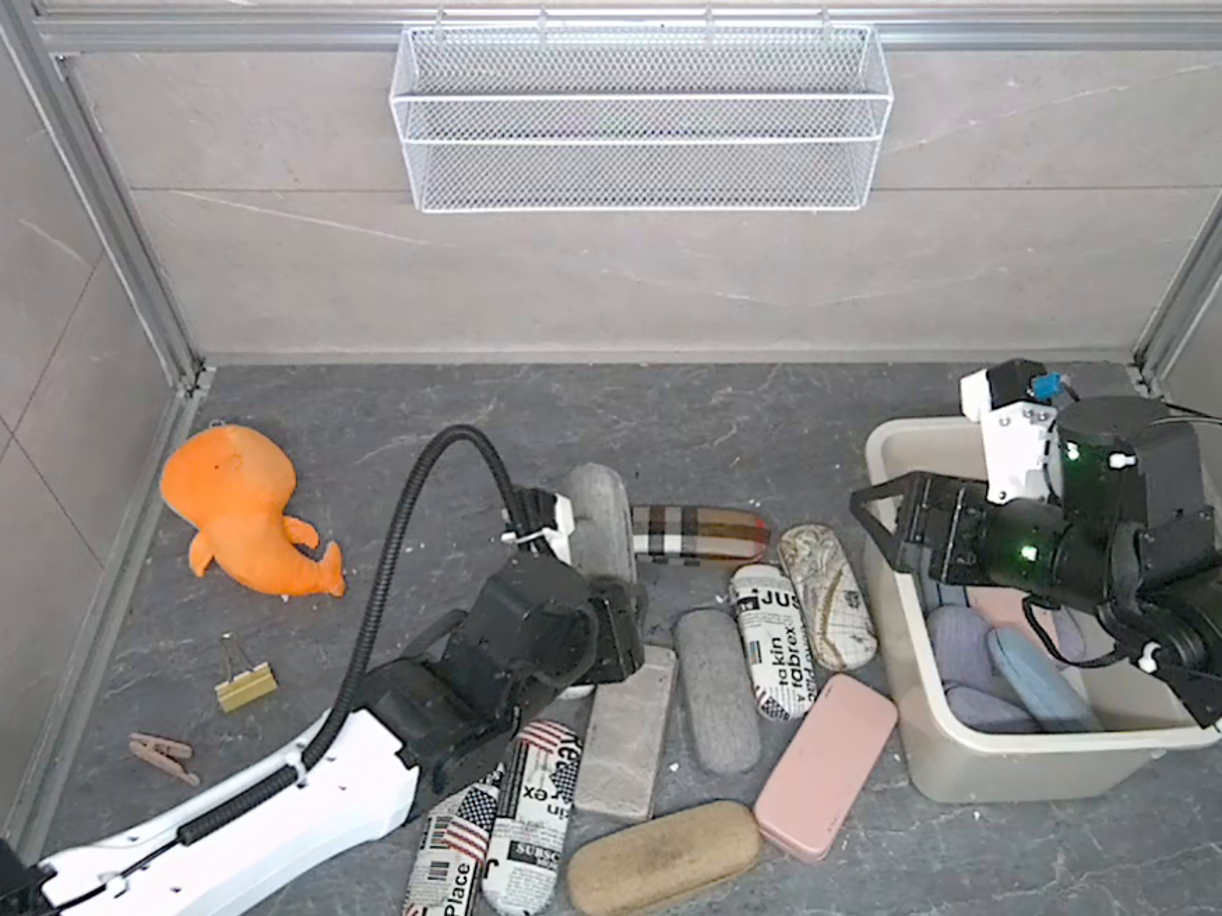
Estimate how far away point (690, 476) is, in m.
1.123
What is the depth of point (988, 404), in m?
0.660
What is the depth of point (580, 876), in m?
0.829
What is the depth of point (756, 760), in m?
0.890
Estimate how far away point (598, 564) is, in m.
0.805
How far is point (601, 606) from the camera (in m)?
0.718
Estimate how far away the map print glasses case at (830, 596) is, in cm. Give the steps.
Endpoints: (805, 522), (856, 669)
True span ~ 15.8 cm
Apparent span = sqrt((856 - 805)**2 + (669 - 522)**2) = 156 px
Focal length ~ 1020 px
Distance = focal length * true span / apparent span = 1020 * 15.8 / 156 = 103.3 cm
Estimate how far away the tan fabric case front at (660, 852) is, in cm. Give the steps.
Endpoints: (565, 883), (756, 822)
True span ~ 16.4 cm
Apparent span = sqrt((756 - 565)**2 + (883 - 822)**2) = 201 px
Distance = focal length * true span / apparent span = 1020 * 16.4 / 201 = 83.2 cm
